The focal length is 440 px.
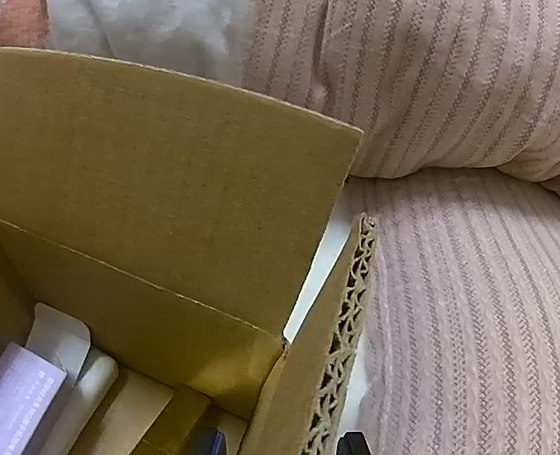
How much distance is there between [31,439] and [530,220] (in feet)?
1.020

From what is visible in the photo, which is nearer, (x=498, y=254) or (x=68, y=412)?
(x=68, y=412)

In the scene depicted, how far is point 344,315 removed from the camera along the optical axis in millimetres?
87

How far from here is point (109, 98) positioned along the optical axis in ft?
0.392

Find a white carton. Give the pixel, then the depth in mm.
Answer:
[59, 338], 191 mm

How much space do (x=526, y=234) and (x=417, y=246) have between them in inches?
2.85

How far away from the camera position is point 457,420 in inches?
6.36

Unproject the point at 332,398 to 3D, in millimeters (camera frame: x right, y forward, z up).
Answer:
(10, 76, -31)

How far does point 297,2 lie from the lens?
0.724ft

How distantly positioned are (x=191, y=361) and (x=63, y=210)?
0.085m

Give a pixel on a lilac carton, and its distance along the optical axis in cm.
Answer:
(0, 438), 14.3 cm

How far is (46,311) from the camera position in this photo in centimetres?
19.3

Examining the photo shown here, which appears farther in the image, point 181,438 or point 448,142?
point 448,142

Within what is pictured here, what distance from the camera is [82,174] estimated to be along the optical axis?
131mm

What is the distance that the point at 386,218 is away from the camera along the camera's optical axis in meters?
0.288

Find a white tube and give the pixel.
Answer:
(88, 396)

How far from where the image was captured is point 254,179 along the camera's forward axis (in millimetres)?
119

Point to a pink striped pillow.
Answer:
(523, 346)

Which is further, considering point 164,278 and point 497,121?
point 497,121

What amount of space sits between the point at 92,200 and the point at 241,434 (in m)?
0.138

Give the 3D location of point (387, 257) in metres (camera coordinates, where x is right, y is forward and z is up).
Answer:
(0.066, 0.262, -0.017)
